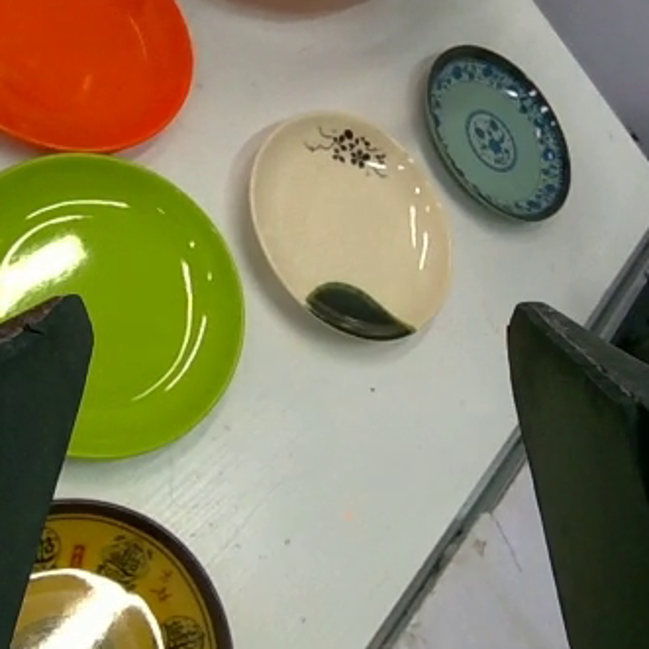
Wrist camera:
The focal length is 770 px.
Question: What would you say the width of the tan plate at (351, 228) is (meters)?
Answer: Approx. 0.156 m

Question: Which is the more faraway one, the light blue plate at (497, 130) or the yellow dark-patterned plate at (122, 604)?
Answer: The light blue plate

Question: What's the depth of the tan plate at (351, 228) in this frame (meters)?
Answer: Approx. 0.493 m

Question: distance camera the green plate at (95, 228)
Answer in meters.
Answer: Approx. 0.388 m

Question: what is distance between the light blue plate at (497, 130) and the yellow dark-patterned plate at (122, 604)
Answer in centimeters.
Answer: Approx. 43.5 cm

